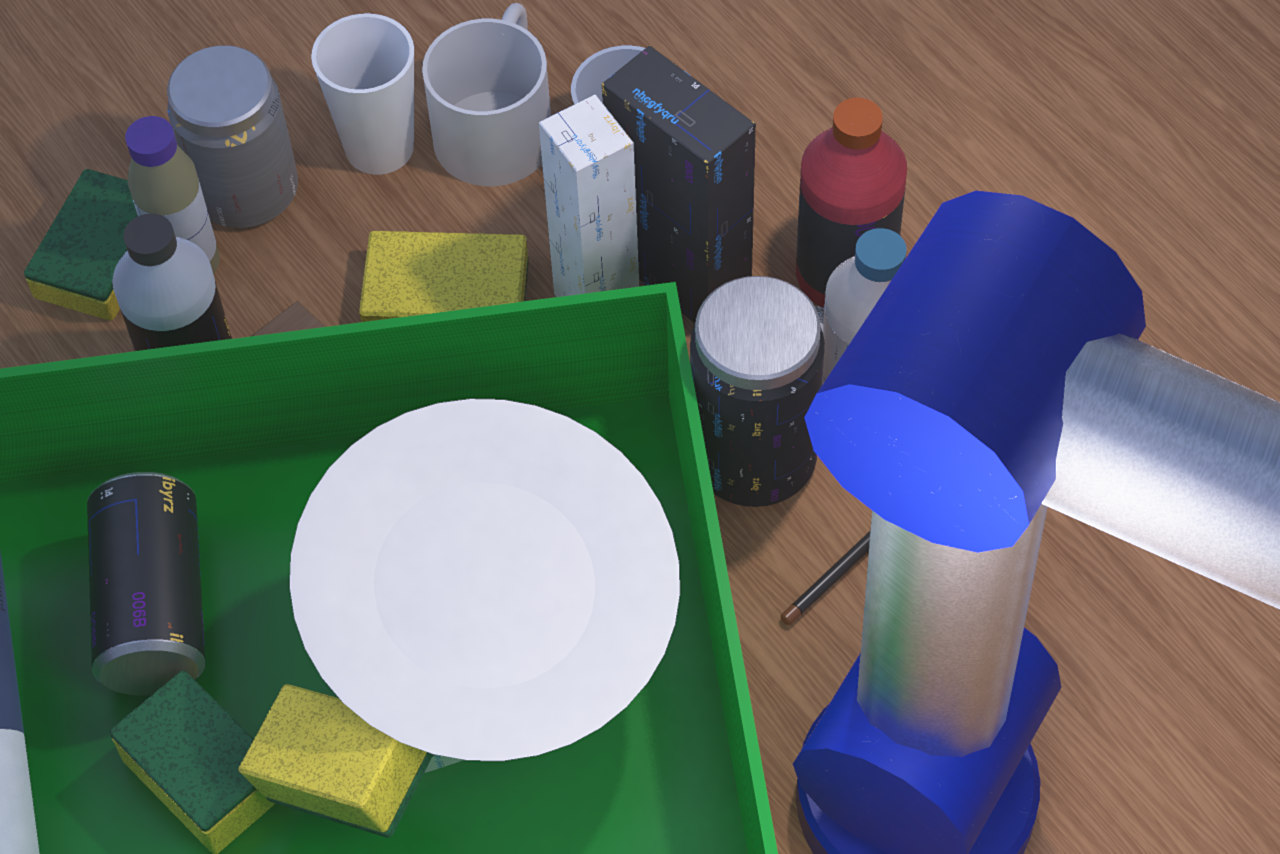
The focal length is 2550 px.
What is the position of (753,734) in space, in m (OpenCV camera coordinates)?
(0.062, 0.167, 1.386)

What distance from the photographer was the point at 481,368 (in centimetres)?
158.3

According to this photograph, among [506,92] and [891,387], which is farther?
[506,92]

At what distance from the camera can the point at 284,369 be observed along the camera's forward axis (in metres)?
1.55

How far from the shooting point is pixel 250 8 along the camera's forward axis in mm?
1824

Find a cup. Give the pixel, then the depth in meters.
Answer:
(371, 112), 1.674 meters

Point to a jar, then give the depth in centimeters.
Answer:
(757, 387), 148.0 centimeters

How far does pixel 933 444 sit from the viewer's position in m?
1.05

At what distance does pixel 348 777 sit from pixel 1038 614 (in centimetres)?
43.7

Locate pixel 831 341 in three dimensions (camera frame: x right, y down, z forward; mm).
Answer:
(118, -52, 1568)

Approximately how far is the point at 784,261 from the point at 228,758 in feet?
1.65

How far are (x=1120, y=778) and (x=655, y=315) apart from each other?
392mm

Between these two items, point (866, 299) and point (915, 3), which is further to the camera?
point (915, 3)

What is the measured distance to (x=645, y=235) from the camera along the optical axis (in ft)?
5.38

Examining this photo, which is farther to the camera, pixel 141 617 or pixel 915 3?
pixel 915 3

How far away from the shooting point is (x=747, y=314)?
149.5cm

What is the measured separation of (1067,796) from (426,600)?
39.1 cm

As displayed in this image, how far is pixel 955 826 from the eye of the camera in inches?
52.82

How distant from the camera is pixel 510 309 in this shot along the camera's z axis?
1.54 meters
